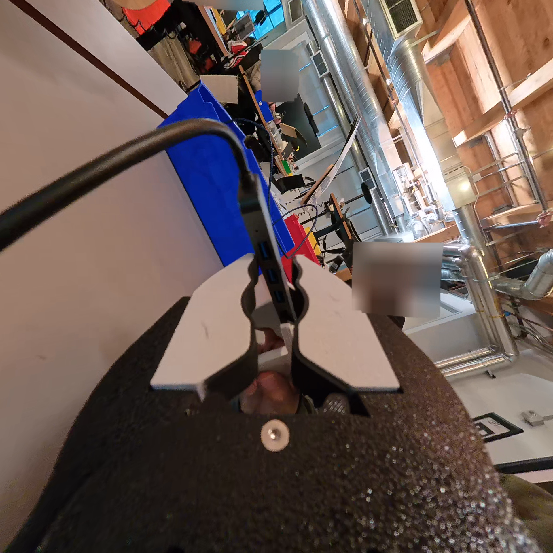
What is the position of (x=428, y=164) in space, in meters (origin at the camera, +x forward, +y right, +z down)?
(3.270, 2.146, -1.573)

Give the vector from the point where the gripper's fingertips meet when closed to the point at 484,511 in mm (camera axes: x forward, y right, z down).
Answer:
(-102, 38, 52)

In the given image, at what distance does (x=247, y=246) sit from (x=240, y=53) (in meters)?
4.22

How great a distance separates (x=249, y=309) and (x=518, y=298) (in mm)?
4713

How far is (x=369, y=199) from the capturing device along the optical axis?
13.396 ft

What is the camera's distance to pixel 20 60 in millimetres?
197

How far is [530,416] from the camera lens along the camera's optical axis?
2.42 m

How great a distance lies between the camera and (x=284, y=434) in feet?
0.17

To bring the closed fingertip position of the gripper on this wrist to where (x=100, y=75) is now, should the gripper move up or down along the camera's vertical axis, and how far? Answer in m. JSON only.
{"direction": "up", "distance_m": 0.243}

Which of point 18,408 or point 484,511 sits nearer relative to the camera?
point 484,511

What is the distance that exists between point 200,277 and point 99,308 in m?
0.15

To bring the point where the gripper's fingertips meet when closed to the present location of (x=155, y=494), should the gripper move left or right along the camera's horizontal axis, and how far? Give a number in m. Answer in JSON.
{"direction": "left", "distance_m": 0.021}

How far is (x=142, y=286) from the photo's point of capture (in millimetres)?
219

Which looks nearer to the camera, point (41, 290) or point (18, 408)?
point (18, 408)

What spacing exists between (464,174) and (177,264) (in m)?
4.01

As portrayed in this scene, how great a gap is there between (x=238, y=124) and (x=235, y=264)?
12.977 ft

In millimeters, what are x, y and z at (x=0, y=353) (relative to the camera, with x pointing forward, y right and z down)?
(119, -141, 39)

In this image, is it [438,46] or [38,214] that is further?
[438,46]

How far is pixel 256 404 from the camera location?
219mm

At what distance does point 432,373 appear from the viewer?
2.57 inches

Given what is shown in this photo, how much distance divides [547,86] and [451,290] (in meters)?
3.38

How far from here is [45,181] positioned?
6.92 inches

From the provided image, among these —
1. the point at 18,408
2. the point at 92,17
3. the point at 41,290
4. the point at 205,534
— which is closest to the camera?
the point at 205,534

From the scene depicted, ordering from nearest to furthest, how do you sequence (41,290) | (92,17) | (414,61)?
1. (41,290)
2. (92,17)
3. (414,61)

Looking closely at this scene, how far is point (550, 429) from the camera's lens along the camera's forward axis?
7.612 feet

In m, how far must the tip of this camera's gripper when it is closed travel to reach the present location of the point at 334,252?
3.16

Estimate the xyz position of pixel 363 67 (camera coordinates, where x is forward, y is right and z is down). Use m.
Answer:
(4.758, 1.787, -4.279)
